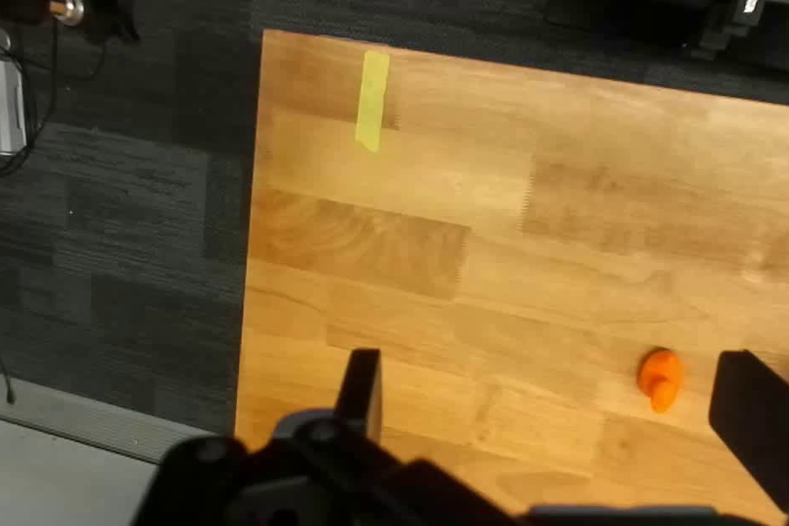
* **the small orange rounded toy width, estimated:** 39 millimetres
